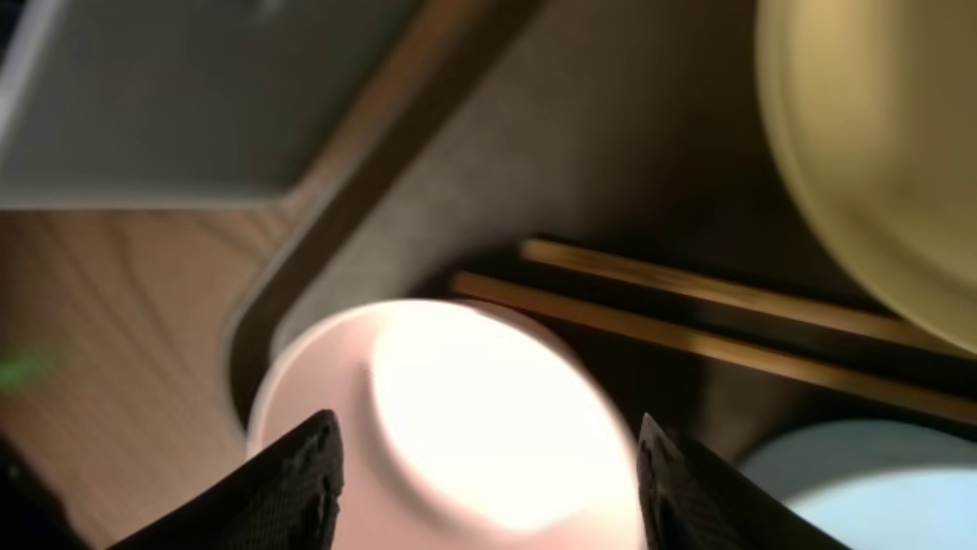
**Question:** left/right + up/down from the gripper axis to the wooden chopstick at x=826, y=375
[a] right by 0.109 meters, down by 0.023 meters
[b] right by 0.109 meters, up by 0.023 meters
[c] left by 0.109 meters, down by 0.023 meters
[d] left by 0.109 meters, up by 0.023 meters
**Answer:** [a] right by 0.109 meters, down by 0.023 meters

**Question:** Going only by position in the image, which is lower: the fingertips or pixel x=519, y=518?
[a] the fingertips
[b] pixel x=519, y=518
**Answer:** [b] pixel x=519, y=518

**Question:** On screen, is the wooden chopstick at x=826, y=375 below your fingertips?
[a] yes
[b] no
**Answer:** [b] no

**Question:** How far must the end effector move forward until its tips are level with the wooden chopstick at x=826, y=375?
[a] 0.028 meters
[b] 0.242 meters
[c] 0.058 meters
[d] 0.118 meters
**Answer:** [c] 0.058 meters

